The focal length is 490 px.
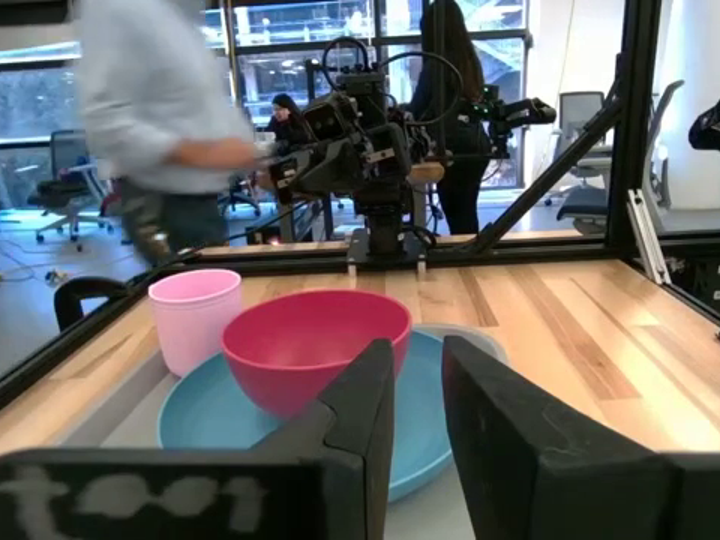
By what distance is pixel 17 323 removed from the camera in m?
2.93

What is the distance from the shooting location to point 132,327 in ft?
2.08

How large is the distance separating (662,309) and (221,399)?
20.23 inches

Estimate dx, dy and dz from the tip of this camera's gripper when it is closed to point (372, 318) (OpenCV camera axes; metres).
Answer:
(-0.002, 0.024, 0.333)

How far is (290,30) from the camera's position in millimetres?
4547

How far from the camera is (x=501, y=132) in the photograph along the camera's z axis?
2.16m

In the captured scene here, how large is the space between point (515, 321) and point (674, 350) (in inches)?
6.51

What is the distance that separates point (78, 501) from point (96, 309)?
0.71m

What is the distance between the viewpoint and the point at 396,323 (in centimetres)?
41.3

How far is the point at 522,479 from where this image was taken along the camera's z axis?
6.2 cm

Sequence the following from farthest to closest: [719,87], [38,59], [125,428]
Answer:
[38,59]
[719,87]
[125,428]

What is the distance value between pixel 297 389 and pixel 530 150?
181.06 inches

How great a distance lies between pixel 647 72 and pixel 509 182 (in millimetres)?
4047

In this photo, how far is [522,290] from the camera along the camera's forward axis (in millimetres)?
668

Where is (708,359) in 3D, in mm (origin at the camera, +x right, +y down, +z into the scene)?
(344, 88, 461)

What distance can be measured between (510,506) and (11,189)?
6.00m

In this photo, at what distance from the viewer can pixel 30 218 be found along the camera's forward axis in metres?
4.75

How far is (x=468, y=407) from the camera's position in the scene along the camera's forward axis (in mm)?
83

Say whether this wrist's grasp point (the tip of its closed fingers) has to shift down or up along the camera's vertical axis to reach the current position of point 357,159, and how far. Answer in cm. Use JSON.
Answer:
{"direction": "up", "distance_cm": 14.9}

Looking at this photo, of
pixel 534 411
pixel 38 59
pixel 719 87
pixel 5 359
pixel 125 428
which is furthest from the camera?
pixel 38 59

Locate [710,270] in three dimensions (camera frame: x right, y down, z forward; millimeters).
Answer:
(598, 1, 801)

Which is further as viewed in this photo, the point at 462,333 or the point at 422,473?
the point at 462,333

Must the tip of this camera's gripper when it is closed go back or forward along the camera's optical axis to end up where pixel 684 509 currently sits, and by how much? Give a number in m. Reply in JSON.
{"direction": "back", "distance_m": 0.073}

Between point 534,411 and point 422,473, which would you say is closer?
point 534,411

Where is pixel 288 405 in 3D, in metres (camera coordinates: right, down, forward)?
(-0.049, 0.094, 0.336)

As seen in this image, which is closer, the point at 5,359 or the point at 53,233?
the point at 5,359

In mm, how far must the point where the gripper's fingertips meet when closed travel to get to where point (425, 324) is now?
472
